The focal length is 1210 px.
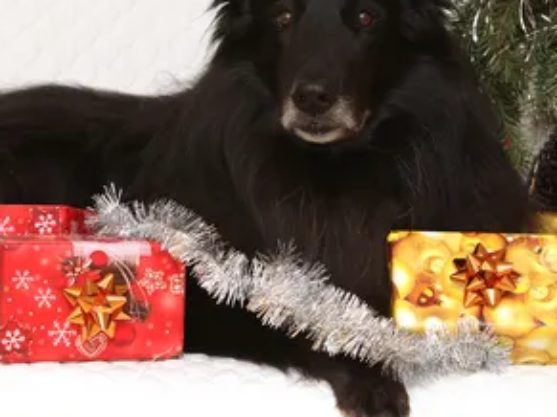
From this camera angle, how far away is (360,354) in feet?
5.88

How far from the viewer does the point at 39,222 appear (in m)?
2.13

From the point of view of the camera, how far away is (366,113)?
6.47 feet

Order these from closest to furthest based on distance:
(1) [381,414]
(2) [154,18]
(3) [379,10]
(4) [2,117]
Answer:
(1) [381,414] < (3) [379,10] < (4) [2,117] < (2) [154,18]

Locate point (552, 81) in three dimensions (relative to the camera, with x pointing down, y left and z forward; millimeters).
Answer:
(-246, -529, 2348)

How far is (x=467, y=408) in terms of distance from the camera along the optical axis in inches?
68.7

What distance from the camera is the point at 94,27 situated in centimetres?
285

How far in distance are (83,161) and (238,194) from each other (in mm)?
448

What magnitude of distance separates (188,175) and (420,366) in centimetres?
58

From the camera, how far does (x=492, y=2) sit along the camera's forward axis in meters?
2.42

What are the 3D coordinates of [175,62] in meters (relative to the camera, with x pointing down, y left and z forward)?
(-0.35, 0.25, 2.87)

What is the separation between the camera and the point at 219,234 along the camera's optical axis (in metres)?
2.06

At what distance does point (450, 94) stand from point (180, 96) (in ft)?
1.78

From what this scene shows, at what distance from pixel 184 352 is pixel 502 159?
652 mm

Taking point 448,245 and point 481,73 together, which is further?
point 481,73

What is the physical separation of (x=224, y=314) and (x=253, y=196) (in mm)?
210

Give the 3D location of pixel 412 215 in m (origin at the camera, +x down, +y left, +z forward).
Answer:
(0.01, -0.23, 2.06)

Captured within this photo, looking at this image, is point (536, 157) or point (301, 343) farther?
point (536, 157)

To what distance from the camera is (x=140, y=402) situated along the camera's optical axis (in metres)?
1.71

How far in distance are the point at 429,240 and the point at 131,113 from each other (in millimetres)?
811

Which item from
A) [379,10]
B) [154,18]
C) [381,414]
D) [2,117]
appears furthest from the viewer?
[154,18]

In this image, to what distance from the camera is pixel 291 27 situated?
2015 millimetres
